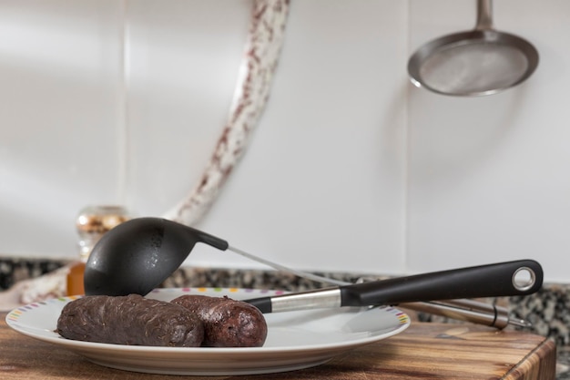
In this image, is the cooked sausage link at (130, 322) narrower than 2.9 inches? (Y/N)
Y

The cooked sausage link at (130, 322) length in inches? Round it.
3 inches

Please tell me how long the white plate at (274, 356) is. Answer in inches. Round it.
10 inches

